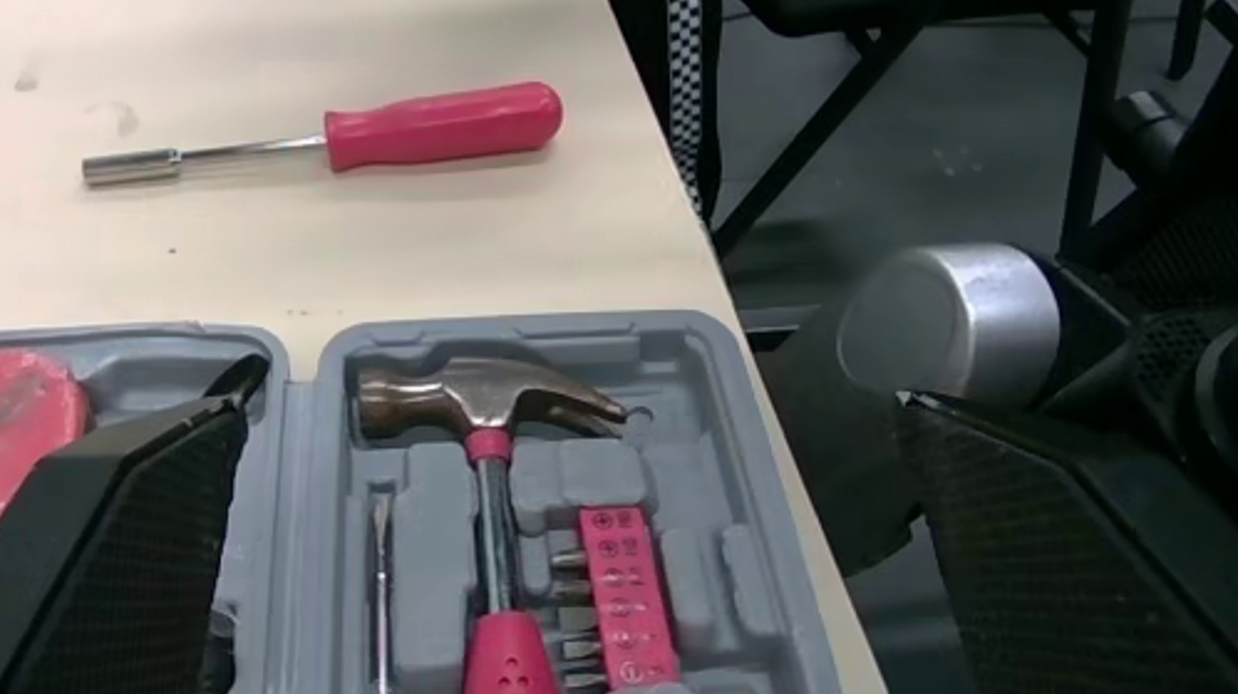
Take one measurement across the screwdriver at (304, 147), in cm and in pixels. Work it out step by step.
Real size: about 16.9 cm
Opposite edges: (85, 179), (562, 111)
Size in the image = sqrt((562 - 85)^2 + (179 - 111)^2) = 482 px
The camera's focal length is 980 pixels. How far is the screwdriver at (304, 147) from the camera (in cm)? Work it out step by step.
Depth = focal length * real size / size in the image = 980 * 16.9 / 482 = 34.4 cm
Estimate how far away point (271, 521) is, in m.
0.240
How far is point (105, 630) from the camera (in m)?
0.067
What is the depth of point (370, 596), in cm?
22.9
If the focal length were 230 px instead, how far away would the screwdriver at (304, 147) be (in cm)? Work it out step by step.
Depth = focal length * real size / size in the image = 230 * 16.9 / 482 = 8.1 cm
